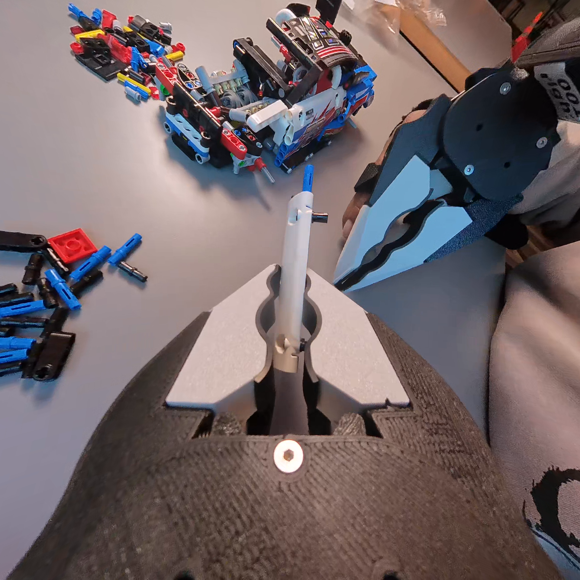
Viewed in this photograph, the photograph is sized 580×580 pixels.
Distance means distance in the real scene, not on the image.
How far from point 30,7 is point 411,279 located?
15.05 inches

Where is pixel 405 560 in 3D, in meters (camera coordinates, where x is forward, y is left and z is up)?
(0.038, -0.018, -0.042)

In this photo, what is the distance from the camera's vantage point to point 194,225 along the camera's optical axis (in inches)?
6.87

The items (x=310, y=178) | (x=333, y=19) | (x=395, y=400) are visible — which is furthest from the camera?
(x=333, y=19)

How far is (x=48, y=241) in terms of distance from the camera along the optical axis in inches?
5.13

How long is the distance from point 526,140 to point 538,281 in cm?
19.9

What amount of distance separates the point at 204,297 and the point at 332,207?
0.513 ft

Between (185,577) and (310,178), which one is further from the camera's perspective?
(310,178)

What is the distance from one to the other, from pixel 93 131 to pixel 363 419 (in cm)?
23.3

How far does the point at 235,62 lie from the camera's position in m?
0.196

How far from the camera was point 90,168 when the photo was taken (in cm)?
15.8

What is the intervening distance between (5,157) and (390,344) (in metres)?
0.226

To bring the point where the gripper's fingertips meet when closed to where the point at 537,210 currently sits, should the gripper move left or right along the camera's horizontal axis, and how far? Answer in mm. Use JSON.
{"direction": "right", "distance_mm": 279}

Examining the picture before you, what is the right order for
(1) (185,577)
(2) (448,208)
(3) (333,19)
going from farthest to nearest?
(3) (333,19), (2) (448,208), (1) (185,577)

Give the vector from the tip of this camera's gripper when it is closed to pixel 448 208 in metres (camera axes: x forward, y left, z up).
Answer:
(0.014, -0.108, 0.041)

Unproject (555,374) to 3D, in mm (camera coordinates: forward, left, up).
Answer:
(210, -229, -73)

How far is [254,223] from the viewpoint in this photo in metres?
0.197

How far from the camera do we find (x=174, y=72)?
186mm

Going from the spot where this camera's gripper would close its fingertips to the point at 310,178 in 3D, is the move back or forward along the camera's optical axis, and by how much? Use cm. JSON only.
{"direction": "back", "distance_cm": 2.6}

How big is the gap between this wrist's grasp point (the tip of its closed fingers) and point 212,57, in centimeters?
25.0

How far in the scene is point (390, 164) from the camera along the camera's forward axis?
0.513ft

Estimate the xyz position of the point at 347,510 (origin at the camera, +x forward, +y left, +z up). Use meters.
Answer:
(0.043, -0.010, -0.039)

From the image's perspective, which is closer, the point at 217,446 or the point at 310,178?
the point at 217,446

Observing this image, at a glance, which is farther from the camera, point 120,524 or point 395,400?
point 395,400

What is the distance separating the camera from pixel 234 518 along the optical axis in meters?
0.042

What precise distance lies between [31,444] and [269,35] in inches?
17.32

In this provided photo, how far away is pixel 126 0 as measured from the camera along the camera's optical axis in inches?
8.71
